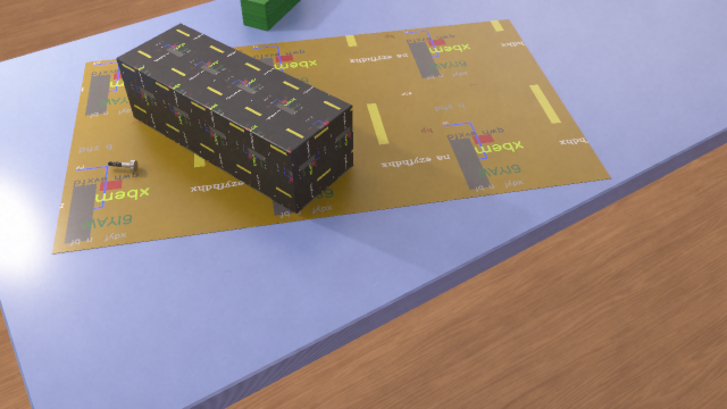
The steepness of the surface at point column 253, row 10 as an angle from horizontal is 90 deg.
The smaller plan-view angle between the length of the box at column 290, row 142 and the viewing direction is 52 deg.
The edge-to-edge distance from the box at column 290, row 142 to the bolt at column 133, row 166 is 50mm.
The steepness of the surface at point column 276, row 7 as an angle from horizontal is 90 deg.
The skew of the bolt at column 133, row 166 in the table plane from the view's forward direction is 83 deg.
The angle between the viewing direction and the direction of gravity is 45 deg.
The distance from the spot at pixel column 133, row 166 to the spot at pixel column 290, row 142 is 193mm.
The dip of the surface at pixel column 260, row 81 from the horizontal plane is 0 deg.
